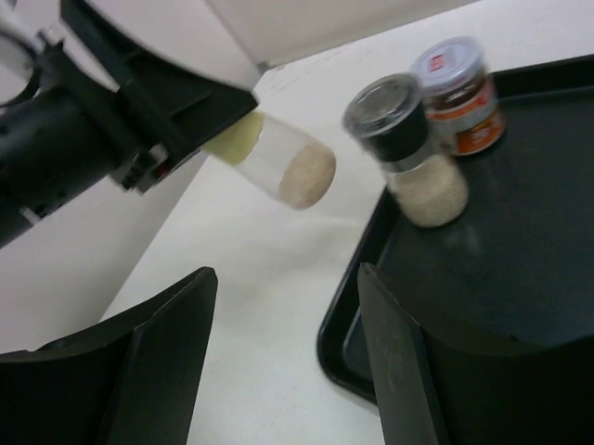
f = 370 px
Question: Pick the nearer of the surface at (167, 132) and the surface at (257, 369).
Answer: surface at (167, 132)

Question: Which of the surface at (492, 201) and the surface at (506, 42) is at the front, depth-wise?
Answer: surface at (492, 201)

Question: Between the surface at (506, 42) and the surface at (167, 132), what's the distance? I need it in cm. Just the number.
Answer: 41.6

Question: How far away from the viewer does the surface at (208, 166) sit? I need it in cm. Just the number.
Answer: 71.6

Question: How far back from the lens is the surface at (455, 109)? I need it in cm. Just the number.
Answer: 31.7

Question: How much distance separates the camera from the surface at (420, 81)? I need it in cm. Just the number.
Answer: 31.8

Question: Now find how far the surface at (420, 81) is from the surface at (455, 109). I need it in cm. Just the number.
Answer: 3.9

